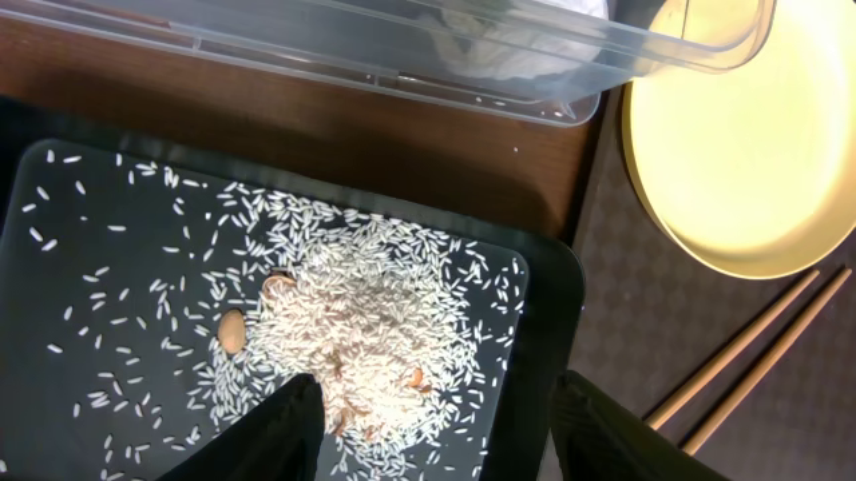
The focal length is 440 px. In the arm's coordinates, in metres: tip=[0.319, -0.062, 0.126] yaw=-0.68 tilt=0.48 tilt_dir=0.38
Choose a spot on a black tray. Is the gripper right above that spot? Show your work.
Black tray: at (31, 126)
Where the gripper would land: (368, 297)
Offset right in the image ≈ -0.138 m
Offset up in the image ≈ 0.076 m
Image right, in the arm's axes = (cos(yaw), sin(yaw)) = (cos(-0.68), sin(-0.68)) = (0.778, -0.629)
Image up, in the arm's axes = (-sin(yaw), cos(yaw)) = (0.629, 0.778)
Move = offset right × image right + offset up × image up = -0.138 × (0.778, -0.629) + 0.076 × (0.629, 0.778) = (-0.060, 0.146) m
New position = tip + move = (0.319, -0.062) + (-0.060, 0.146) = (0.259, 0.084) m
Length of the move = √((-0.060)² + 0.146²) = 0.158 m
Lined up (within 0.02 m)? 0.158 ≥ 0.02, so no
